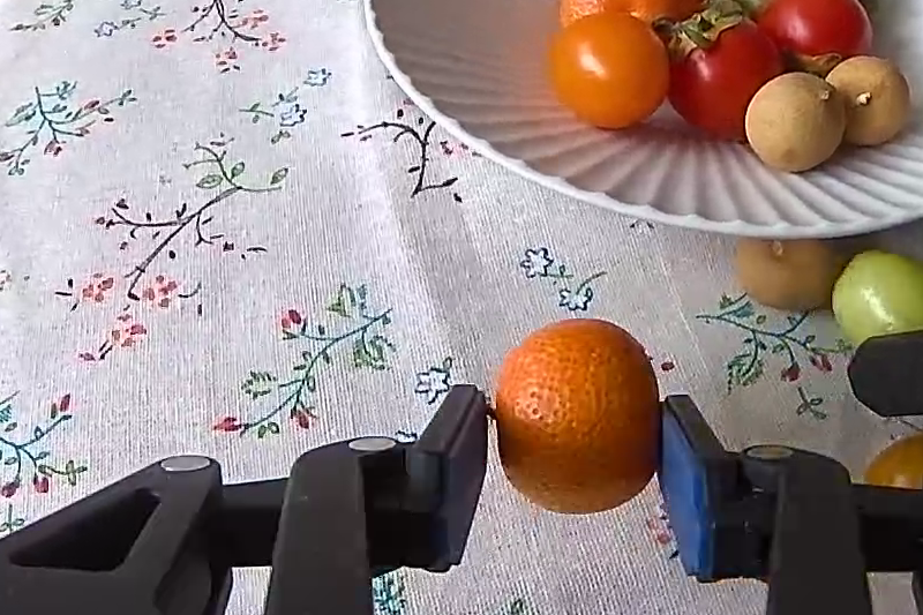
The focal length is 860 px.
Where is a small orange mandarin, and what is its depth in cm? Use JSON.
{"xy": [578, 417], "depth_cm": 13.7}
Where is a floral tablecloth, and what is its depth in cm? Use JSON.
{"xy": [133, 172], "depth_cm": 24.0}
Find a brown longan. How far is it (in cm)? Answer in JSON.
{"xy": [785, 271], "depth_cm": 20.9}
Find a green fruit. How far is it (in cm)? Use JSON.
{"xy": [892, 297], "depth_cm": 18.1}
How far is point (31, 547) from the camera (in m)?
0.071
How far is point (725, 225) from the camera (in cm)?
18.2
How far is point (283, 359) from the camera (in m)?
0.202
